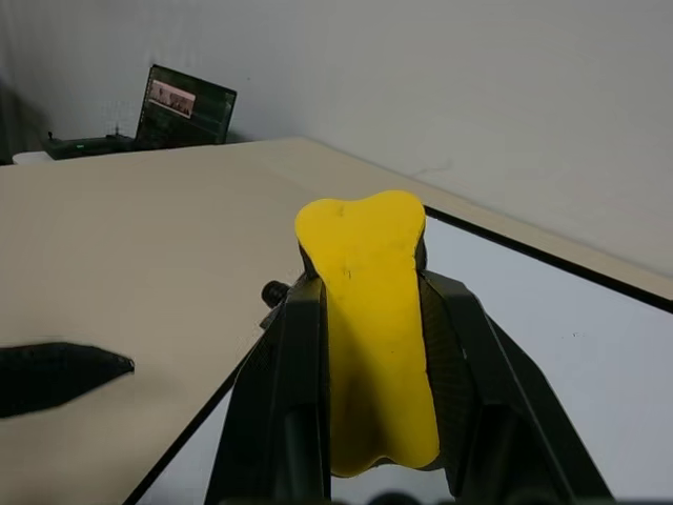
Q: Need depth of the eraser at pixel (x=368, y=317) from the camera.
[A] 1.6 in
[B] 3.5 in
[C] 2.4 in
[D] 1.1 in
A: [B] 3.5 in
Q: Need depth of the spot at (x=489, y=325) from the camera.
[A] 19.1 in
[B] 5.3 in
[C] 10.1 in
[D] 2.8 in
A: [D] 2.8 in
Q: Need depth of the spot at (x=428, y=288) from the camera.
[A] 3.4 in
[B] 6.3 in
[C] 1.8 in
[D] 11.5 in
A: [A] 3.4 in
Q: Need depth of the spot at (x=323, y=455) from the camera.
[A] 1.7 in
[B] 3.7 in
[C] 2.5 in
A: [C] 2.5 in
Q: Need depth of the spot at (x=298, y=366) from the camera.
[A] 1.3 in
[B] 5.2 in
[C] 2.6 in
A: [C] 2.6 in
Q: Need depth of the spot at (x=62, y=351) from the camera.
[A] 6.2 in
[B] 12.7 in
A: [A] 6.2 in
